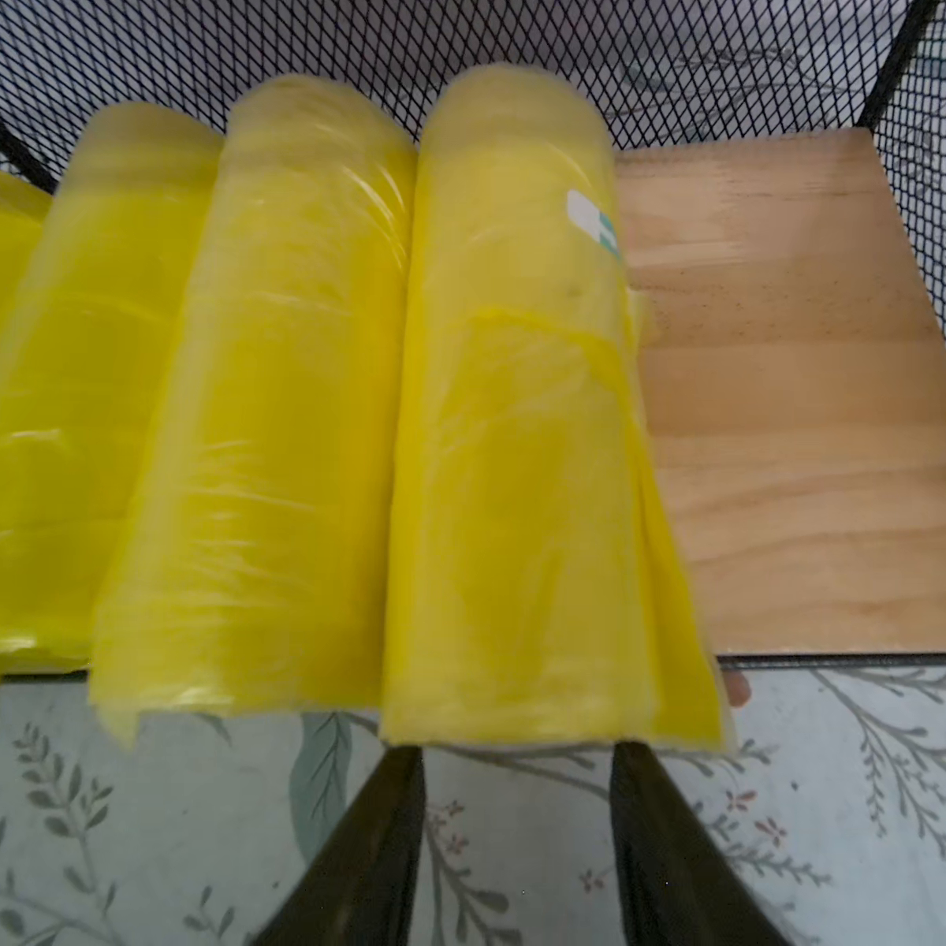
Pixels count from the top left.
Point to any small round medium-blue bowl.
Not visible.
Do you see a small white sticker anywhere? (Y/N)
Y.
In image space from the wrist cam, does the gripper go up or down toward the outermost yellow roll at (514, 426)?
Up.
